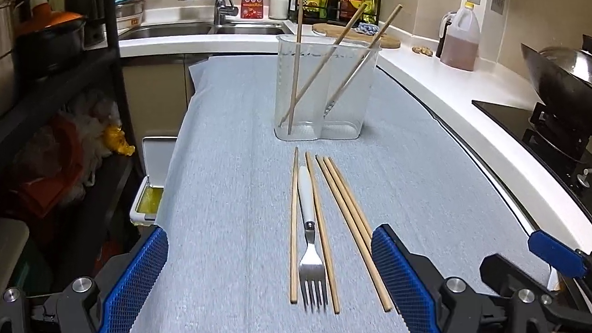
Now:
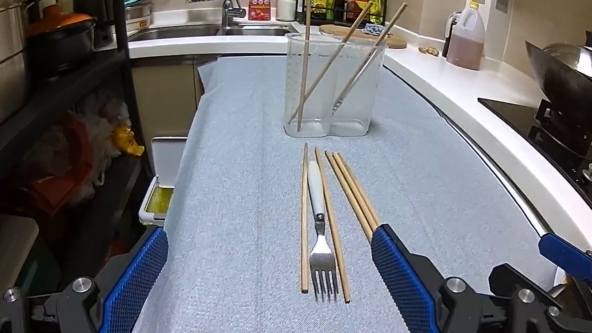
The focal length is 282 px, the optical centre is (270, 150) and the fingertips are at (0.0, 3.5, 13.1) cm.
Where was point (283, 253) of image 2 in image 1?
[272, 262]
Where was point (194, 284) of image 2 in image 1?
[182, 294]
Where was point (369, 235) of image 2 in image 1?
[361, 242]
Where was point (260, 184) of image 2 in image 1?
[249, 190]
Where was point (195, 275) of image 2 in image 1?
[183, 285]
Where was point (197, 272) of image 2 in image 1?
[185, 282]
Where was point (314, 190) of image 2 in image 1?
[304, 196]
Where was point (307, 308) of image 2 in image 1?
[296, 319]
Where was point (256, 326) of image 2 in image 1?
out of view
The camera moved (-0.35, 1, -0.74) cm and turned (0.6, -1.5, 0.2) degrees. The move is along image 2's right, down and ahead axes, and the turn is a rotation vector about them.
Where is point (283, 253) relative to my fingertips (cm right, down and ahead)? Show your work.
Match in image 1: (272, 262)
Lens distortion: too large to triangulate
Depth by eye ≈ 25.8 cm
Right of the camera ≈ 1.2 cm
Down from the camera ≈ 9.9 cm
Offset = (right, down, depth) - fingertips = (1.2, 9.9, 25.8) - (0.0, 3.5, 13.1) = (1.2, 6.4, 12.7) cm
If I closed now, would that point be between the fingertips? no
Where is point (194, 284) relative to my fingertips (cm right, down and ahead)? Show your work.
Match in image 1: (182, 294)
Lens distortion: too large to triangulate
Depth by eye ≈ 22.1 cm
Right of the camera ≈ -6.7 cm
Down from the camera ≈ 11.8 cm
Offset = (right, down, depth) - fingertips = (-6.7, 11.8, 22.1) - (0.0, 3.5, 13.1) = (-6.7, 8.3, 9.0) cm
If I closed now, would that point be between the fingertips? no
